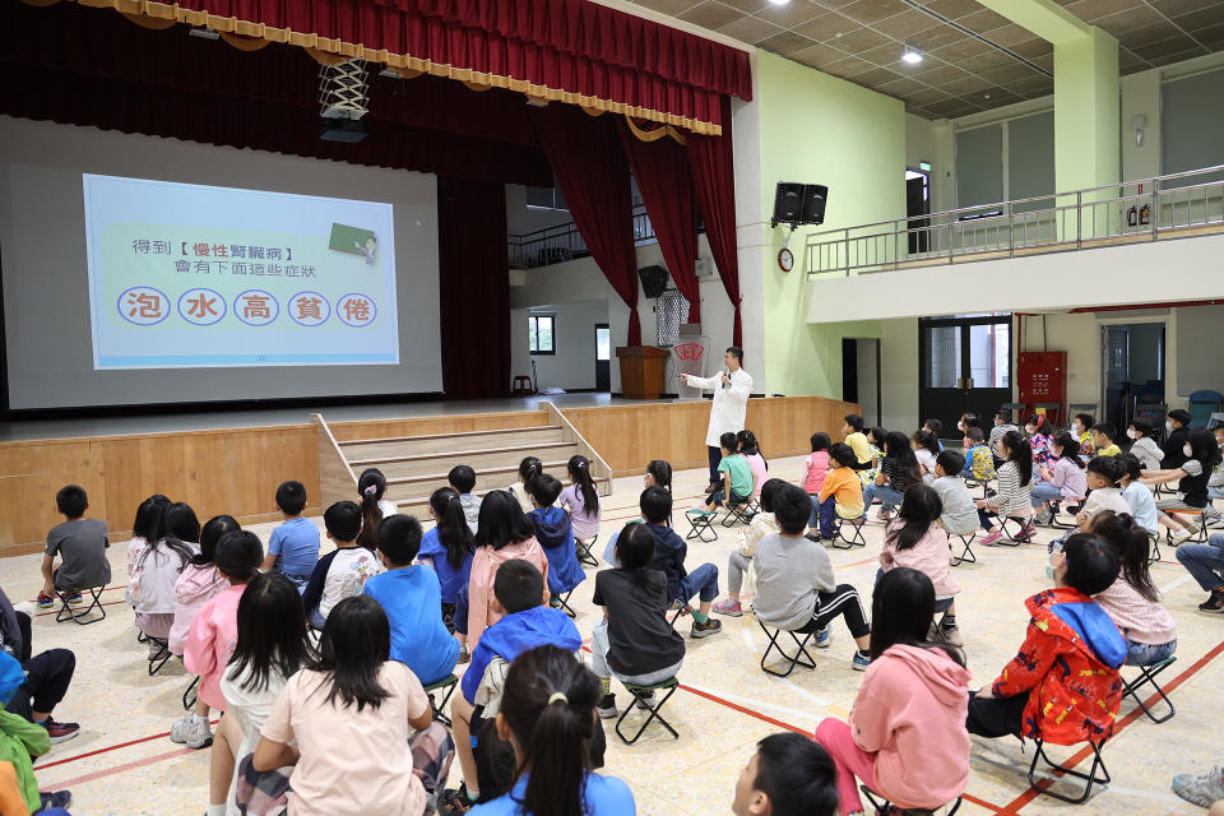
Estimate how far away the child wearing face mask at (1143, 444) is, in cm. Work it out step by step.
Edges: (1134, 419), (1159, 469)
True size: about 43.7 cm
Apparent size = sqrt((1159 - 1134)^2 + (469 - 419)^2) = 56 px
Focal length: about 790 px
Depth = focal length * true size / apparent size = 790 * 43.7 / 56 = 616.5 cm
